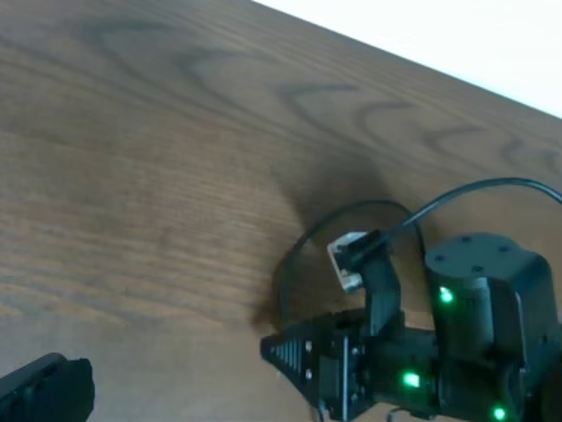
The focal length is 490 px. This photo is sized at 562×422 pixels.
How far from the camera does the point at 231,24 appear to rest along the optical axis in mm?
526

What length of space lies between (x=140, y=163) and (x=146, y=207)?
0.134ft

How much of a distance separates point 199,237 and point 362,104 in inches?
10.03

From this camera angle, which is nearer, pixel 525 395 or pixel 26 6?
pixel 525 395

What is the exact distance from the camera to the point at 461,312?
276 millimetres

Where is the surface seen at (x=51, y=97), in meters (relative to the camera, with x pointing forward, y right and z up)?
(0.435, -0.195, 0.097)

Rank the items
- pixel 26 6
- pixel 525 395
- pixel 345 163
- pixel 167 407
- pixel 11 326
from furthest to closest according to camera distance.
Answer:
pixel 345 163 → pixel 26 6 → pixel 167 407 → pixel 11 326 → pixel 525 395

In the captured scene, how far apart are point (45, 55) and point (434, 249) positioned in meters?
0.367

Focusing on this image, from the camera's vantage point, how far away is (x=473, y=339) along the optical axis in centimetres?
27.9

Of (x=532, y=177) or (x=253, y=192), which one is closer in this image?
(x=253, y=192)

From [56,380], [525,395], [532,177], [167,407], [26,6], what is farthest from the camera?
[532,177]

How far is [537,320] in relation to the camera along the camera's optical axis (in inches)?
10.33

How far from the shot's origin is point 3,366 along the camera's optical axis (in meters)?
0.375

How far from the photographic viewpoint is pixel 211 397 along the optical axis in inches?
16.83

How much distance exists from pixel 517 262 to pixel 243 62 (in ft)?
1.181

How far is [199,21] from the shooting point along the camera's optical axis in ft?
1.674

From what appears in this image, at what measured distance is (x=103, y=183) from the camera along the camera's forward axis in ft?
1.426

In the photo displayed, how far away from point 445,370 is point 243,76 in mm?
352

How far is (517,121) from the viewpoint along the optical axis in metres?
0.685

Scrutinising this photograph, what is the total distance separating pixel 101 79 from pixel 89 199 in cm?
11.3

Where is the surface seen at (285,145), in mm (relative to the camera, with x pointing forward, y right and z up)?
(517, 6, 69)

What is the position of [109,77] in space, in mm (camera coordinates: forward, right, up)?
(458, -155, 121)
